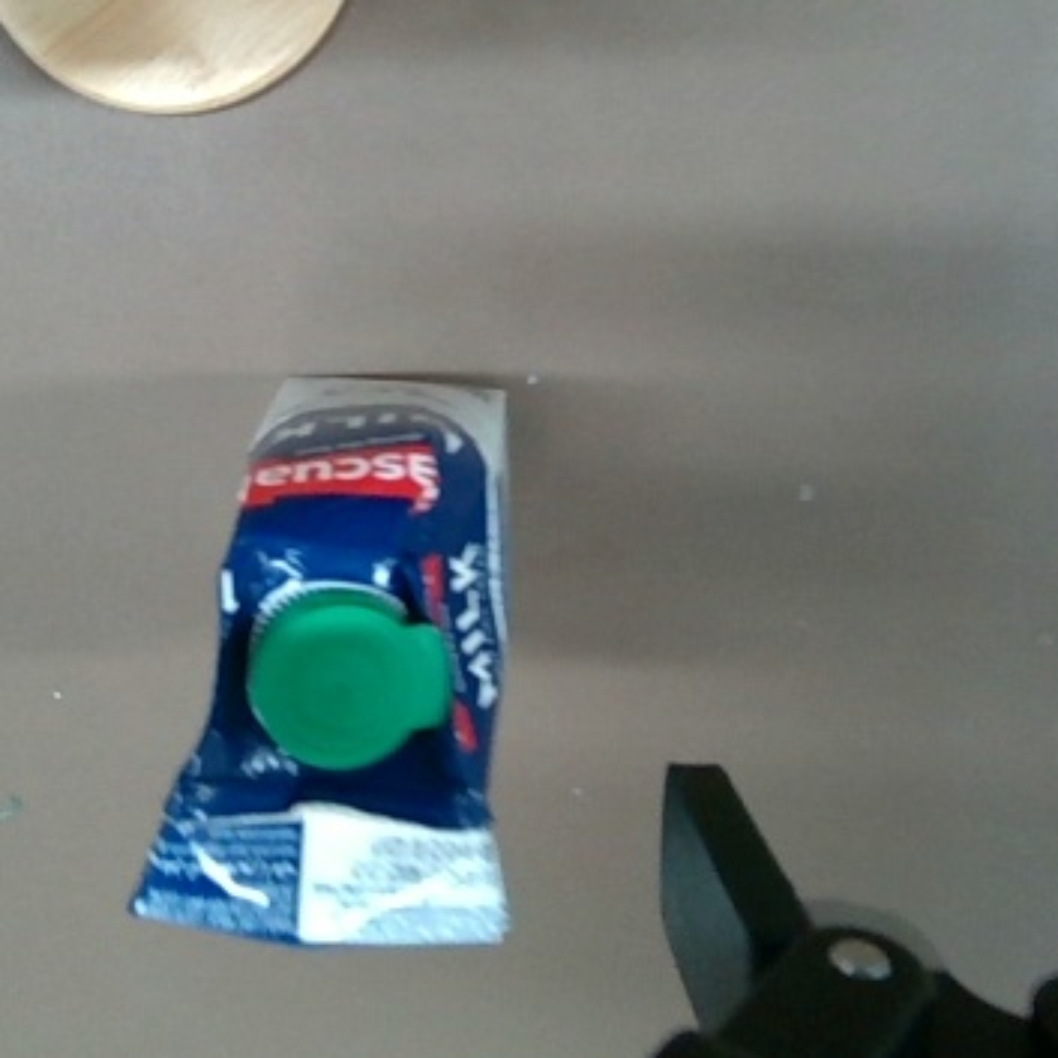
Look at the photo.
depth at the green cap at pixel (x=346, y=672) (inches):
8.1
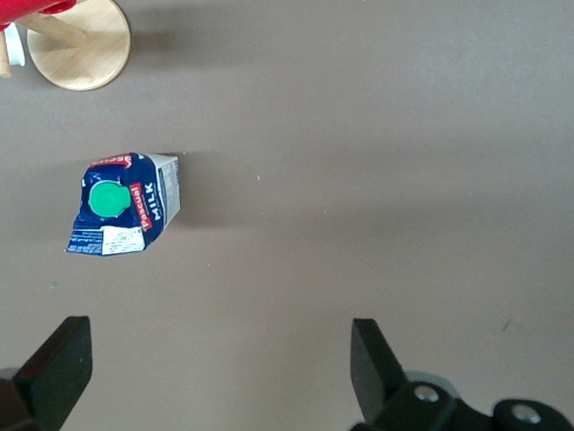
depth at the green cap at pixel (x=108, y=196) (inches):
15.8
